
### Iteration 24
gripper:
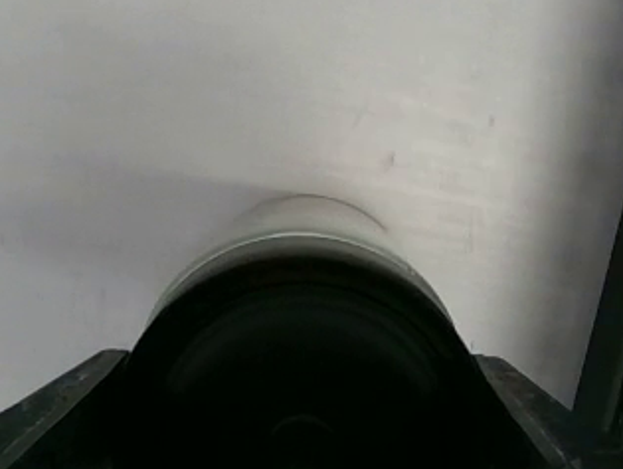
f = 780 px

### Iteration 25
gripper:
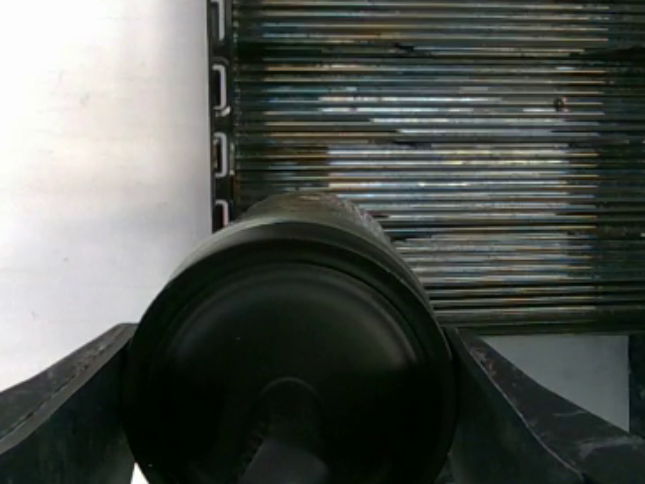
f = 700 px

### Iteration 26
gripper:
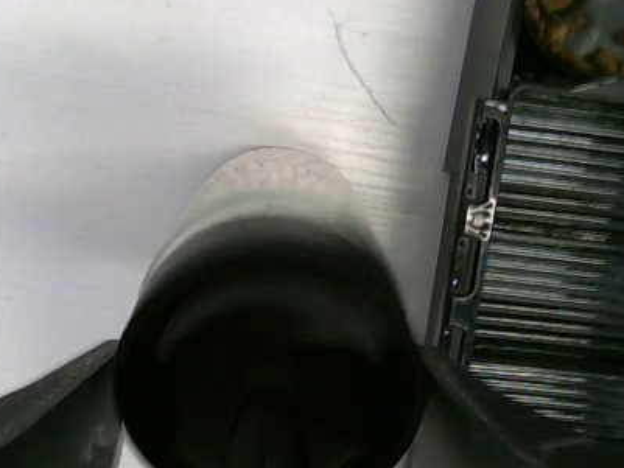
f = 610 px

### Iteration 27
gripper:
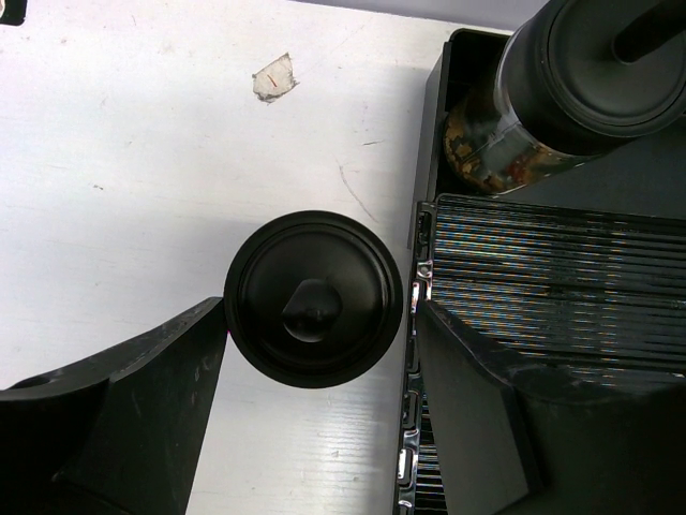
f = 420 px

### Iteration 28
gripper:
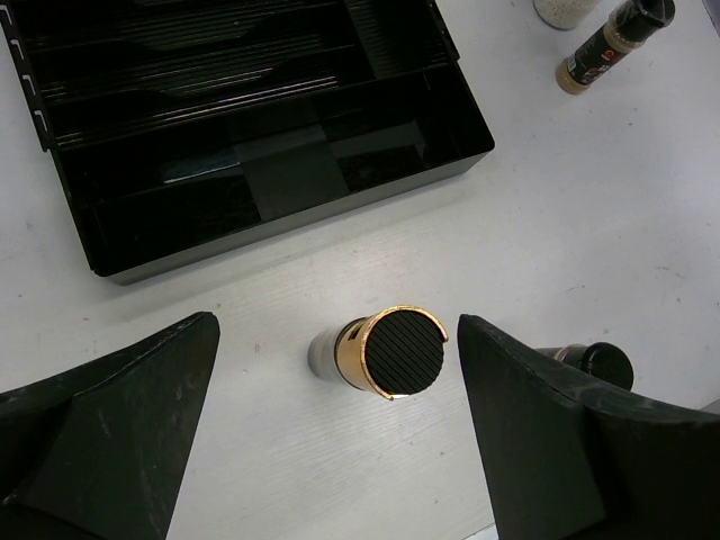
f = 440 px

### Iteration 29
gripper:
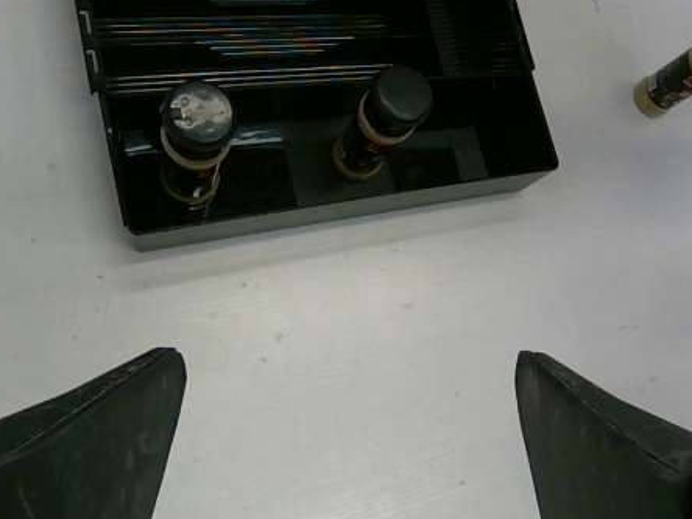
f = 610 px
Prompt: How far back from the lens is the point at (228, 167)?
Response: 45.3 centimeters

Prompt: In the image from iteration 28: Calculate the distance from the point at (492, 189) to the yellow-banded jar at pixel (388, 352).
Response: 28.3 centimeters

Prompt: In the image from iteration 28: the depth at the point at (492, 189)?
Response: 42.4 centimeters

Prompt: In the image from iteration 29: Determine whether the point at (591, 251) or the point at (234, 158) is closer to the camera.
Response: the point at (234, 158)

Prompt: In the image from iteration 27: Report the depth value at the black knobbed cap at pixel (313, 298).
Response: 13.0 centimeters

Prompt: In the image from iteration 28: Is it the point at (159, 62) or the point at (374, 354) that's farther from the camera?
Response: the point at (159, 62)

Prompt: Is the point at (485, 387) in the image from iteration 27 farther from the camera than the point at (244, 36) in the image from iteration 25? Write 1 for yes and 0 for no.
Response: 0

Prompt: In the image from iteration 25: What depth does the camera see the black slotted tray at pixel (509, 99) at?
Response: 33.5 centimeters

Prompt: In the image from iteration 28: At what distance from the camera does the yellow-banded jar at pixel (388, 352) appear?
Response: 19.5 centimeters

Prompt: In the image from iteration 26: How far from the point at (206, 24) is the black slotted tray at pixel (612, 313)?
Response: 18.0 centimeters

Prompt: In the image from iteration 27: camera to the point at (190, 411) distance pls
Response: 11.5 centimeters

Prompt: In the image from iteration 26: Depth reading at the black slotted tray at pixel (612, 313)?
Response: 22.8 centimeters

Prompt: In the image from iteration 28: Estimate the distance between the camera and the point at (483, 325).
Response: 12.8 centimeters

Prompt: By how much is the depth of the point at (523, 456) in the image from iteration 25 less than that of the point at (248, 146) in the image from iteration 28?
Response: 28.5 centimeters

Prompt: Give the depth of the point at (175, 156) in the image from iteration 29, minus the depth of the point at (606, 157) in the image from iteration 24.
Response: 13.9 centimeters

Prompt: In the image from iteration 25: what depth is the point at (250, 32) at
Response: 32.4 centimeters

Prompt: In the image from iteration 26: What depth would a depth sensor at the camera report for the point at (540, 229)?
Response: 22.5 centimeters

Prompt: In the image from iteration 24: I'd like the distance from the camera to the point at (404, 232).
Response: 22.8 centimeters

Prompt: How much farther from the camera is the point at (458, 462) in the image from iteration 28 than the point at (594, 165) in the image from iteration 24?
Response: 14.2 centimeters

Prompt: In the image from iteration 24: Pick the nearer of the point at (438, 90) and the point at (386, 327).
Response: the point at (386, 327)

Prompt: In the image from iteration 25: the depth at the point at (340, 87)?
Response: 32.9 centimeters

